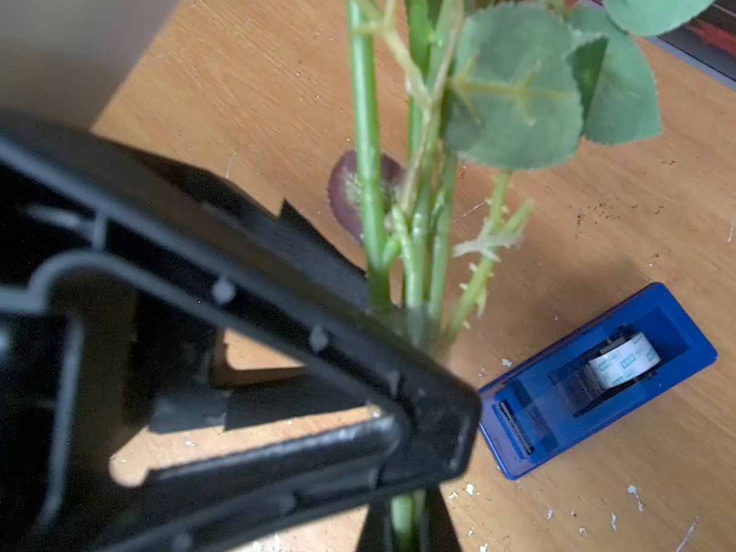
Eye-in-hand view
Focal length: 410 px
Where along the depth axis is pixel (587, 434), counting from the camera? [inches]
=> 9.7 in
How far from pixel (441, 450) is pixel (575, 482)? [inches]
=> 10.9 in
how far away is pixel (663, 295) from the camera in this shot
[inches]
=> 10.3 in
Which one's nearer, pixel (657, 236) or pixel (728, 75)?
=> pixel (657, 236)
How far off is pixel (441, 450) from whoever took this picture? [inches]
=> 2.7 in
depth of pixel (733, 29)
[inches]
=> 15.6 in
